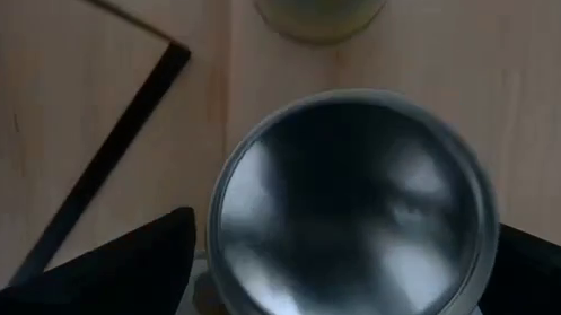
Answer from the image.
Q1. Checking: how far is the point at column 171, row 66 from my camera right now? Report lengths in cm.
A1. 18 cm

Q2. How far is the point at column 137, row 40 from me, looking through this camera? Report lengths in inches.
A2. 7 in

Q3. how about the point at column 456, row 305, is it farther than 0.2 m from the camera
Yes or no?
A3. no

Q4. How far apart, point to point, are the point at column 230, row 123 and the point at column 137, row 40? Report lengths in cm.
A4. 6 cm

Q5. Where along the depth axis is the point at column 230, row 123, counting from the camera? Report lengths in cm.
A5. 18 cm

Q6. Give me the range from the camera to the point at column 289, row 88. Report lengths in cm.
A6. 18 cm

